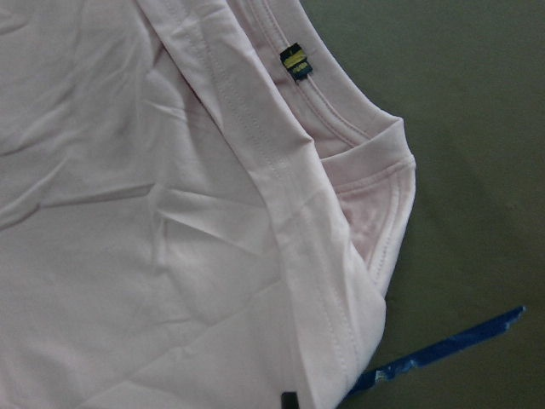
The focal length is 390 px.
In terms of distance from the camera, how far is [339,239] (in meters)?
0.215

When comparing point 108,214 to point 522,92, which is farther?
point 108,214

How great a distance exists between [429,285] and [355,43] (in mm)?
156

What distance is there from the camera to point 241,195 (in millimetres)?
259

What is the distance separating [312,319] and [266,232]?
6.9 cm

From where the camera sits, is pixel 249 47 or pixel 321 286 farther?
pixel 249 47

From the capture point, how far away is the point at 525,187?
23.4 cm

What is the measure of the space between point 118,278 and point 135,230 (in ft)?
0.113

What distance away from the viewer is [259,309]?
0.250 meters

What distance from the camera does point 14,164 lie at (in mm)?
273

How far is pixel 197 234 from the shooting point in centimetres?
26.2

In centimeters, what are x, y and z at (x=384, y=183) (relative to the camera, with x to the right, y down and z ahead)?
(6.8, -1.2, 24.1)

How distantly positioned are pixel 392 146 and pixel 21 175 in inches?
9.82

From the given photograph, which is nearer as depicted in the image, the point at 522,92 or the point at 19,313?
the point at 522,92

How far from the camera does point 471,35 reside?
0.235 meters

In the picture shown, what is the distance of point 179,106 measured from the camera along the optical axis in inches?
10.24

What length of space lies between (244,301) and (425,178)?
13.6 centimetres

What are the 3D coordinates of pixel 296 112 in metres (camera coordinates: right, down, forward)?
(0.015, -0.058, 0.252)

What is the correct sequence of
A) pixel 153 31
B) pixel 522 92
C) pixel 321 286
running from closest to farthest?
pixel 321 286 < pixel 522 92 < pixel 153 31

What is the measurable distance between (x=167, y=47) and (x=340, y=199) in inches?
5.87

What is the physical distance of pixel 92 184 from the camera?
26.8cm

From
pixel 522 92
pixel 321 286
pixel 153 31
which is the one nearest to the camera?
pixel 321 286

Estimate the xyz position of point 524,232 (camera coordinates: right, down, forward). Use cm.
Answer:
(15.0, 1.7, 23.5)
